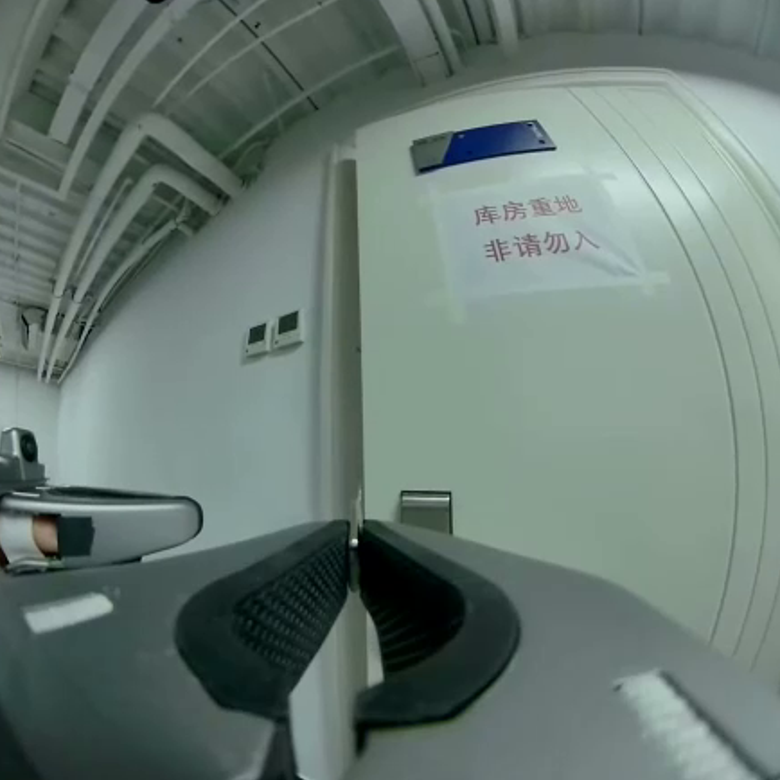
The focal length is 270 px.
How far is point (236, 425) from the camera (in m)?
0.651
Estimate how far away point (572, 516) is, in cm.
26.5
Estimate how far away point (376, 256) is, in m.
0.452
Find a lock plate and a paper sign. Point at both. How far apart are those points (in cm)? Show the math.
Lock plate: at (425, 509), depth ≈ 33.9 cm
Paper sign: at (540, 234), depth ≈ 34.1 cm
Offset across the image ≈ 44.3 cm
Depth offset = 34.1 - 33.9 = 0.2 cm
Distance = √(offset across the image² + depth offset²) = √(44.3² + 0.2²) = 44.3 cm
